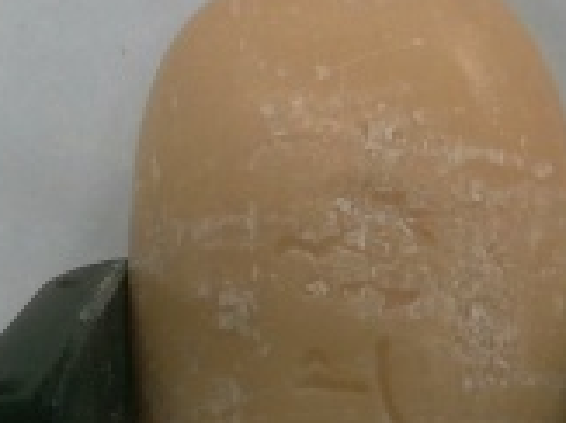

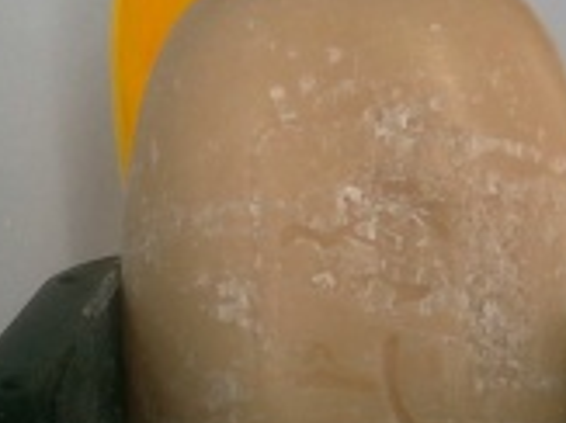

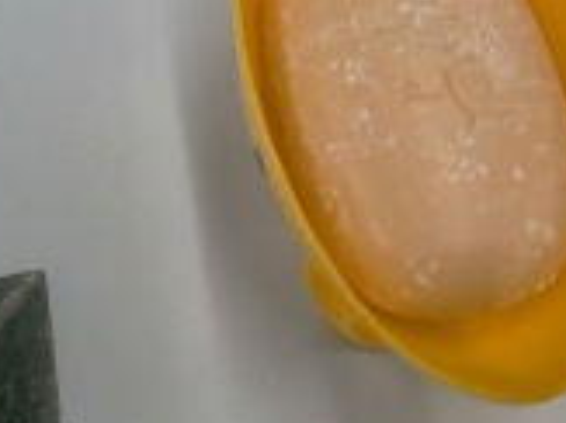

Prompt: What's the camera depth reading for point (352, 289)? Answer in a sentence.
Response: Seen from the camera, point (352, 289) lies at a depth of 139 mm.

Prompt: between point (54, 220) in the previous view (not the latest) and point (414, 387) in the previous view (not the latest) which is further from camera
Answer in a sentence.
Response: In terms of distance to the camera, between point (54, 220) in the previous view (not the latest) and point (414, 387) in the previous view (not the latest) the larger belongs to point (54, 220) in the previous view (not the latest).

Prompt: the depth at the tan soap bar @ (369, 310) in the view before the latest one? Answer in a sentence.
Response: Relative to the camera, the tan soap bar @ (369, 310) in the view before the latest one sits at a depth of 71 mm.

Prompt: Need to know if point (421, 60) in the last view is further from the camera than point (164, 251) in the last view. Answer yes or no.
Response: No.

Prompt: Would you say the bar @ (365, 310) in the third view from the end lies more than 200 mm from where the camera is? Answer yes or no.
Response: No.

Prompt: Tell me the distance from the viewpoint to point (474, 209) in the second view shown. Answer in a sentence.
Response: The distance from the camera to point (474, 209) in the second view shown comes out to 72 mm.

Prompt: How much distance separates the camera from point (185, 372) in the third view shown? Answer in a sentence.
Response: Point (185, 372) in the third view shown appears at a camera distance of 174 mm.

